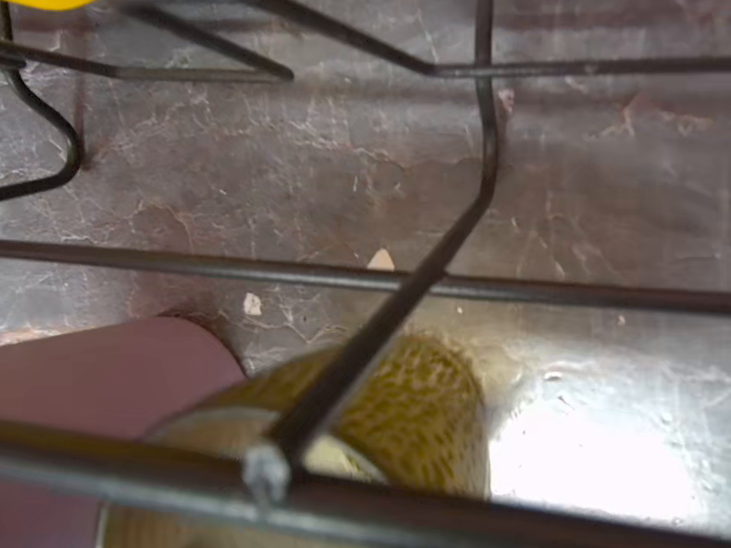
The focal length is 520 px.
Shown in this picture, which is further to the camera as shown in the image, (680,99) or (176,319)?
(176,319)

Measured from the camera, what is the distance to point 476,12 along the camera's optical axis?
0.448ft

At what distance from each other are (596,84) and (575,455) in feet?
0.329

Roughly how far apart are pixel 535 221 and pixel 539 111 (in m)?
0.028

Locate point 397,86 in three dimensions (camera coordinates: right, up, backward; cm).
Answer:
(1.1, 5.1, -15.0)

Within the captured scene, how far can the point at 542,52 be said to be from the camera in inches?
5.23

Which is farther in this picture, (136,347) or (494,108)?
(136,347)

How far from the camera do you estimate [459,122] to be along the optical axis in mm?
145

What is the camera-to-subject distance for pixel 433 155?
15.0 centimetres

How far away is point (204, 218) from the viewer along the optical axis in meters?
0.184

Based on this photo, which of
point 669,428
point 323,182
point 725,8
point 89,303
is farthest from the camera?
point 89,303

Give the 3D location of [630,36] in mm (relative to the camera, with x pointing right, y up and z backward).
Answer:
(69, 58, -124)

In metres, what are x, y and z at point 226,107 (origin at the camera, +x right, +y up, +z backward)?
(-0.042, 0.049, -0.174)

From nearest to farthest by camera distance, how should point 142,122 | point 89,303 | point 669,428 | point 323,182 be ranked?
point 669,428, point 323,182, point 142,122, point 89,303

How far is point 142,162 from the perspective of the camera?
190mm

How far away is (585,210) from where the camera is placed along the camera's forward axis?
0.135 meters

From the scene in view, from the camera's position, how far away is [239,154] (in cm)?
17.5

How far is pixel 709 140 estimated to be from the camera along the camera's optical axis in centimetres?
12.0

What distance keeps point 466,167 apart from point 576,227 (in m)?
0.035

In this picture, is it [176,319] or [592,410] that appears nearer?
[592,410]

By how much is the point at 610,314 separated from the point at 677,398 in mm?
29

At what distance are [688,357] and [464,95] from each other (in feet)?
0.305
